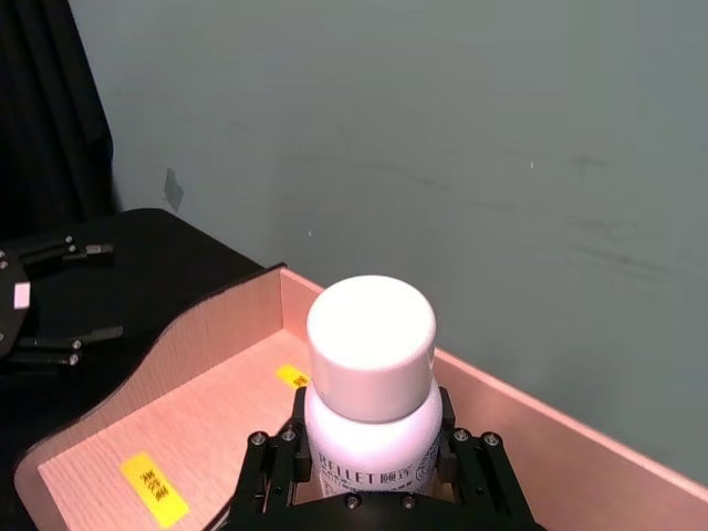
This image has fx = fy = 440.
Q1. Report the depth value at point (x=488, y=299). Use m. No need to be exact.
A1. 0.37 meters

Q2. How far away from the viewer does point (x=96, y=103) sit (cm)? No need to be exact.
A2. 80 centimeters

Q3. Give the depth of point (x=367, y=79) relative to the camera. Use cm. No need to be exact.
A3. 38 centimeters

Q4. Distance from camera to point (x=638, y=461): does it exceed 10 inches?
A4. no

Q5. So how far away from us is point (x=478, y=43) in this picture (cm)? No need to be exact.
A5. 30 centimeters

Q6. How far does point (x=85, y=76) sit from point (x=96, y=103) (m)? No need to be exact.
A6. 0.05 meters

